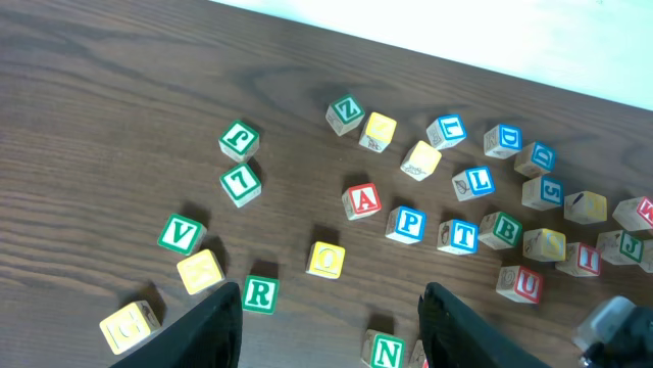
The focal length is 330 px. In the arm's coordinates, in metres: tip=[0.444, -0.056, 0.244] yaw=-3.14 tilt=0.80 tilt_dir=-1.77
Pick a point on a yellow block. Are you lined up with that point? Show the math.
Yellow block: pixel (200, 271)
Spot straight below the gripper: (276, 296)
Gap right in the picture ≈ -0.069 m
Gap up in the picture ≈ 0.020 m
Picture right, in the arm's axes = (cos(yaw), sin(yaw)) = (cos(-3.14), sin(-3.14)) = (-1.000, -0.002)
Picture up, in the arm's axes = (-sin(yaw), cos(yaw)) = (0.002, -1.000)
Move = gap right × picture right + gap up × picture up = -0.069 × (-1.000, -0.002) + 0.020 × (0.002, -1.000) = (0.069, -0.020) m
New position = tip + move = (0.444, -0.056) + (0.069, -0.020) = (0.513, -0.076) m
Length of the move = √(0.069² + (-0.020)²) = 0.072 m
Lined up (within 0.02 m)? 0.072 ≥ 0.02, so no
